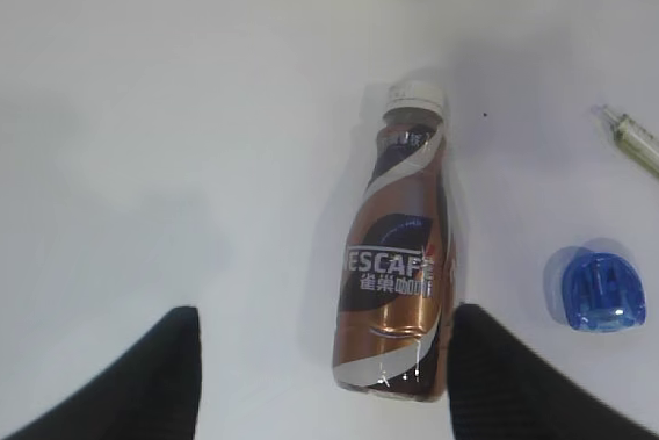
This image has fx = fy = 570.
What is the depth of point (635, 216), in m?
0.315
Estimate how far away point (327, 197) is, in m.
0.339
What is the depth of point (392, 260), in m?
0.273
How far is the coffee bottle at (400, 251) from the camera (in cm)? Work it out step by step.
True size ≈ 16.2 cm
Edges: (386, 395), (418, 80)
Size in the image = sqrt((418 - 386)^2 + (395 - 80)^2) = 317 px
Distance from the camera = focal length * true size / size in the image = 570 * 16.2 / 317 = 29.1 cm
